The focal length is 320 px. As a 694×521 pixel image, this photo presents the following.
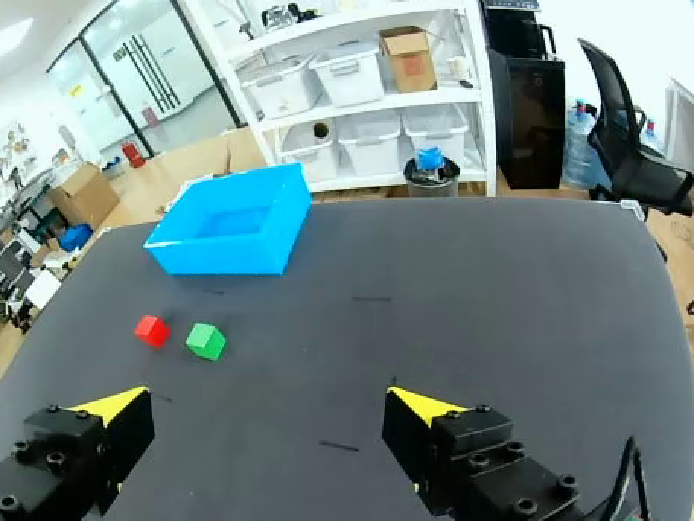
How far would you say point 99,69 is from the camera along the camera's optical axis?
2620 mm

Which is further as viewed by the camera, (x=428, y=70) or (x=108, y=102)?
(x=108, y=102)

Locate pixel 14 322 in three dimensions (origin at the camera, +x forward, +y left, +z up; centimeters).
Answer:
(192.5, 337.0, -59.0)

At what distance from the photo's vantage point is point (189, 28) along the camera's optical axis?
97.50 inches

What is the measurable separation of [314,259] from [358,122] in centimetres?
131.5

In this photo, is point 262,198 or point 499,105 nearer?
point 262,198

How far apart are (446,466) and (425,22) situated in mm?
1857

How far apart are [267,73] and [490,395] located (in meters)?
1.50

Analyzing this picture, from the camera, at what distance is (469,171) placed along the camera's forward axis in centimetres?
145.8

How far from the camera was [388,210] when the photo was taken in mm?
452

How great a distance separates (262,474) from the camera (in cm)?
23.2

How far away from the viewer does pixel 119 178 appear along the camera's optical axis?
3535 millimetres

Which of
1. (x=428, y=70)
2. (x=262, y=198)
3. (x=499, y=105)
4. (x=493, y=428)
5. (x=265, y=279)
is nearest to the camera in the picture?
(x=493, y=428)

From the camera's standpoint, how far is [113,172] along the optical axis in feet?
11.54

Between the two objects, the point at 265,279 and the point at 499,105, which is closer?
the point at 265,279

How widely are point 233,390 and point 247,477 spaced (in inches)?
3.86

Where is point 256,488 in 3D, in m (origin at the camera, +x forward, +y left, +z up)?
(0.223, 0.070, -0.200)

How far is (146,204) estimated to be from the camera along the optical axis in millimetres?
2517

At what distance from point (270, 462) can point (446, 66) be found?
1.55 meters

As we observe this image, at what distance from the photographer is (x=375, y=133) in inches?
59.54

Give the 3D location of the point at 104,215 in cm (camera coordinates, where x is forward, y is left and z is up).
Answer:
(277.6, 261.1, 55.1)

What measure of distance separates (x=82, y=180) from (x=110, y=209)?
488 mm

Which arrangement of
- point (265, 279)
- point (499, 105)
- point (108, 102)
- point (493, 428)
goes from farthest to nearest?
point (108, 102), point (499, 105), point (265, 279), point (493, 428)
